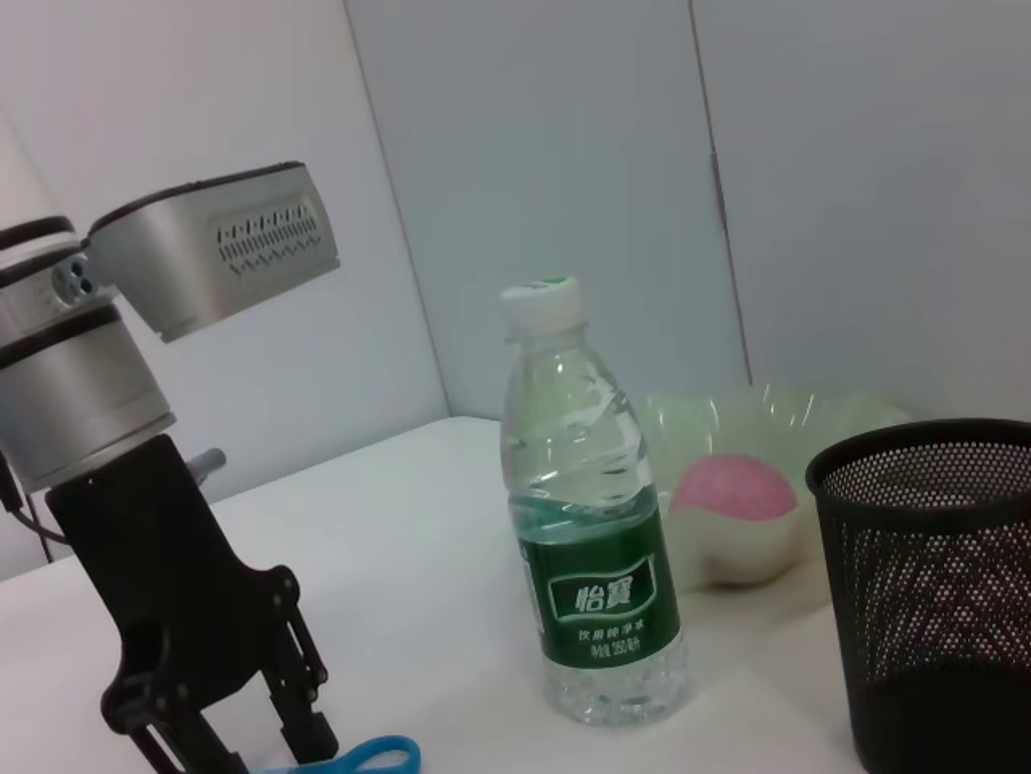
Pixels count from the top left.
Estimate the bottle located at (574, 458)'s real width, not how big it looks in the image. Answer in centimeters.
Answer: 5.6cm
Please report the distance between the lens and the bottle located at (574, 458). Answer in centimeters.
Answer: 36.7cm
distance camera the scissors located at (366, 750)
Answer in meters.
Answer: 0.402m
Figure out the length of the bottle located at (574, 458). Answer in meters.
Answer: 0.178m
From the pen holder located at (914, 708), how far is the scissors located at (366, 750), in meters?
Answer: 0.214m
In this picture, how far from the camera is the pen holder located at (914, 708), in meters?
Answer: 0.307m
